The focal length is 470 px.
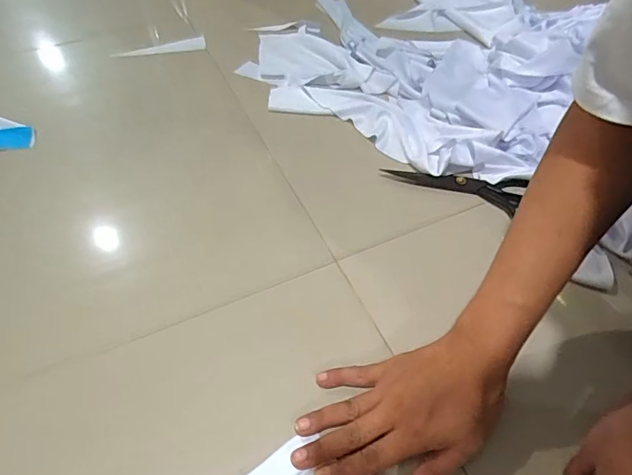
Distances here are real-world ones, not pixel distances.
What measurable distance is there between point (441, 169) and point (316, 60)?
30.2 cm

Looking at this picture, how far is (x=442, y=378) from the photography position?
406mm

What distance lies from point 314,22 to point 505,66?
1.135 feet

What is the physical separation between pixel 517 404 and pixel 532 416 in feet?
0.05

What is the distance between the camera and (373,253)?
1.786ft

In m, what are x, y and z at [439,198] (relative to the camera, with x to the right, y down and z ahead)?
(0.159, -0.050, 0.597)

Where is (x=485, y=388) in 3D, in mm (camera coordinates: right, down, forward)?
(143, 127, 393)

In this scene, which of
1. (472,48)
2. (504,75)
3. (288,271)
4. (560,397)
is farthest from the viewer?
(472,48)

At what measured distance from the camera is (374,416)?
1.342ft

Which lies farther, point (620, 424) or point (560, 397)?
point (560, 397)

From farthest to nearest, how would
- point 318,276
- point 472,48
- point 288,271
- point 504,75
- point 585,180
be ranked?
point 472,48
point 504,75
point 288,271
point 318,276
point 585,180

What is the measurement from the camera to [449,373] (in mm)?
406

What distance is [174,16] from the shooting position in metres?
1.12

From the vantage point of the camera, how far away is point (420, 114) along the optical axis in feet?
2.23

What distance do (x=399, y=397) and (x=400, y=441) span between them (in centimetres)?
3.6

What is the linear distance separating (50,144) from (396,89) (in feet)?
1.72

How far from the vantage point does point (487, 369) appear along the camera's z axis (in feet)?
1.29

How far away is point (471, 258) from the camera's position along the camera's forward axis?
1.776 feet

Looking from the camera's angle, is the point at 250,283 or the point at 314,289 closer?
the point at 314,289

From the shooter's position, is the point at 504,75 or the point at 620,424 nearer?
the point at 620,424

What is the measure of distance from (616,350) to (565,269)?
154mm

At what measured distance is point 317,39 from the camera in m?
0.80

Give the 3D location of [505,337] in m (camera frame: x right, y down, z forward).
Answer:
(0.159, 0.083, 0.391)
